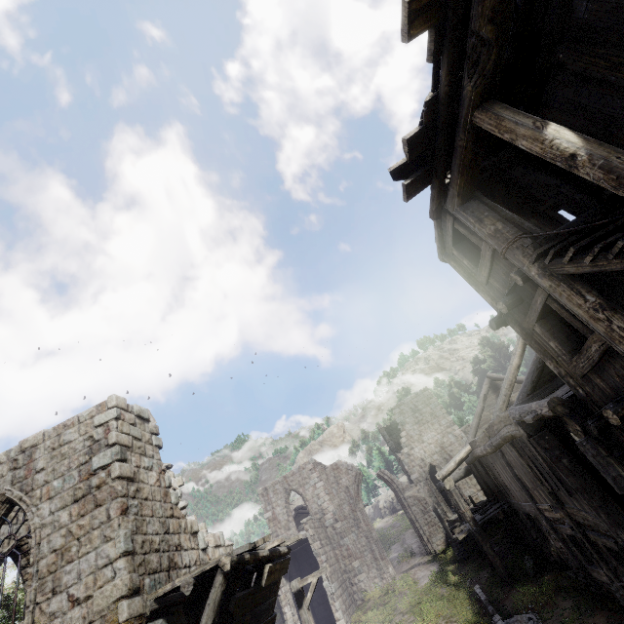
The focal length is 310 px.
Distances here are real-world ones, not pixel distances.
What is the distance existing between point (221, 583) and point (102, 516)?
3201 mm

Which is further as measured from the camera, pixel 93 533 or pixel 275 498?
pixel 275 498

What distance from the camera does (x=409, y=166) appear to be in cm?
693

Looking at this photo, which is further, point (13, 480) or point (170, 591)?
point (13, 480)

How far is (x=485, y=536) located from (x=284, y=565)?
1088 centimetres

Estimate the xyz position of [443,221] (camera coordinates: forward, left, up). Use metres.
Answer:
(8.46, -3.56, 2.45)

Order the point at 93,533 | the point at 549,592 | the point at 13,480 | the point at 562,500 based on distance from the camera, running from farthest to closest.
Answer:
1. the point at 549,592
2. the point at 562,500
3. the point at 13,480
4. the point at 93,533

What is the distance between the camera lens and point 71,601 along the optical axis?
21.3ft

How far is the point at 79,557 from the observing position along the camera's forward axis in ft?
22.7

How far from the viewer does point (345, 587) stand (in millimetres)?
22984

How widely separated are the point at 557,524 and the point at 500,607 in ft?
17.9

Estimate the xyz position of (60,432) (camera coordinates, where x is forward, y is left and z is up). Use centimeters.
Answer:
(881, 709, -340)

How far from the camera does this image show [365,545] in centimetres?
2542

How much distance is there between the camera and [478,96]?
521cm

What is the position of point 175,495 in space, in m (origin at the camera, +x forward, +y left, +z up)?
(9.58, 4.18, -5.64)

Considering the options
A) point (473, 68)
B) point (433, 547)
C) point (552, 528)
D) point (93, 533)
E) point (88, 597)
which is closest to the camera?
point (473, 68)

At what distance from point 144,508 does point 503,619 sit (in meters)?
14.2

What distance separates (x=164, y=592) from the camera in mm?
6809

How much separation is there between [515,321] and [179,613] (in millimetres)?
10794

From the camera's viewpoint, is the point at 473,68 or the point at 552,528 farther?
the point at 552,528

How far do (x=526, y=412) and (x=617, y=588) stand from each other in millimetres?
5763

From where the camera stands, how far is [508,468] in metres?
12.4

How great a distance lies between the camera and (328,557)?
23.0 m
